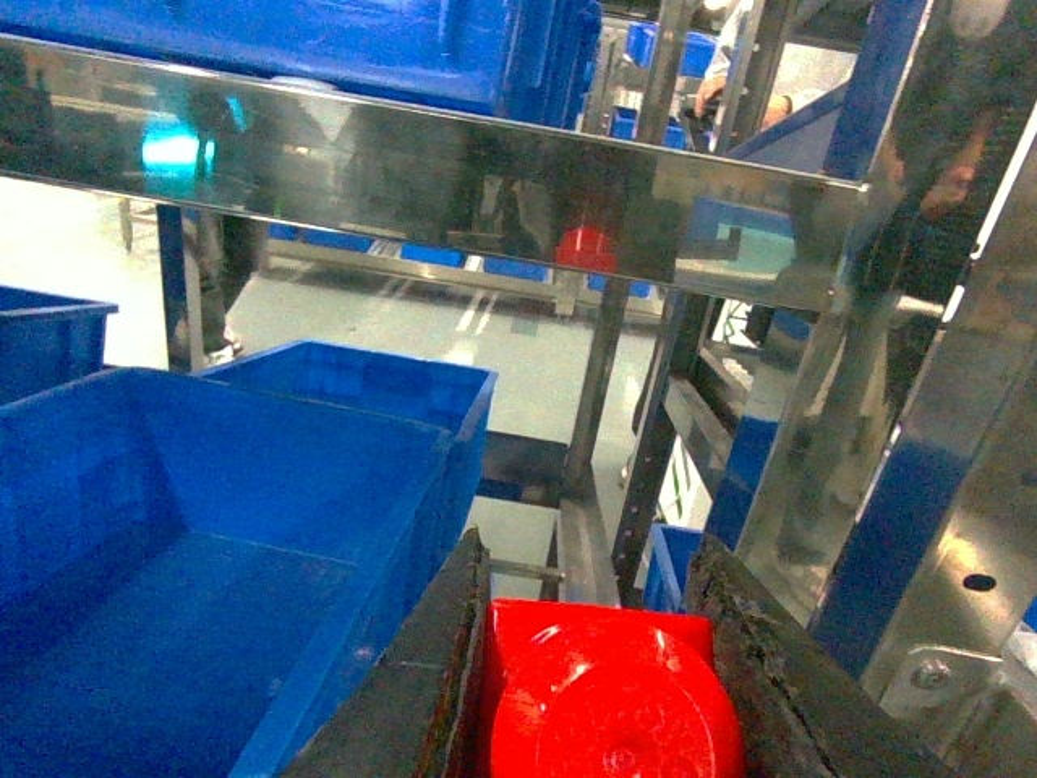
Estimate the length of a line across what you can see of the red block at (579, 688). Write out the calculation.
Physical size ≈ 2.8 cm
Endpoints: (483, 688), (725, 688)
Size in the image = 725 - 483 = 242 px
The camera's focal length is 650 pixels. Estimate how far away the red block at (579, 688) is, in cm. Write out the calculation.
Distance from the camera = focal length * physical size / size in the image = 650 * 2.8 / 242 = 7.5 cm
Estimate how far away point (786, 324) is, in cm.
22.2
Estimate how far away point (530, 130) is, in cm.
19.9
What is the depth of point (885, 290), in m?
0.21
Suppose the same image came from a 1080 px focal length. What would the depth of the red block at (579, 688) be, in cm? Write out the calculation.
Distance from the camera = focal length * physical size / size in the image = 1080 * 2.8 / 242 = 12.5 cm
